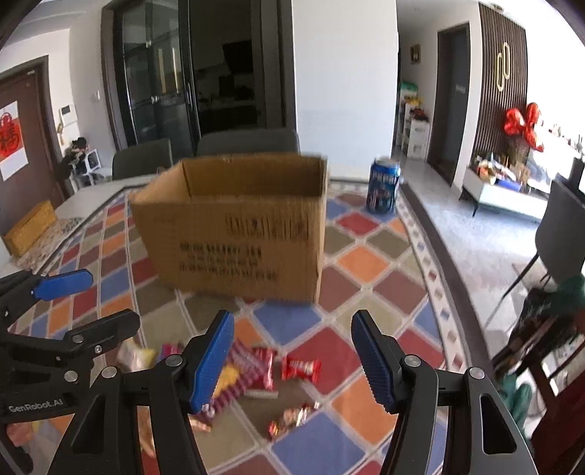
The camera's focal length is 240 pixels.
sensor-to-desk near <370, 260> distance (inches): 14.0
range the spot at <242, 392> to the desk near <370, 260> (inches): 10.4
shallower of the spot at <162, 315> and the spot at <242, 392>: spot at <242, 392>
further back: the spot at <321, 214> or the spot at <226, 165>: spot at <226, 165>
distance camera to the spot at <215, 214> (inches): 8.8
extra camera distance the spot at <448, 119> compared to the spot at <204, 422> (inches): 85.7
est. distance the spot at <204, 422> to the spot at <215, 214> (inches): 8.1
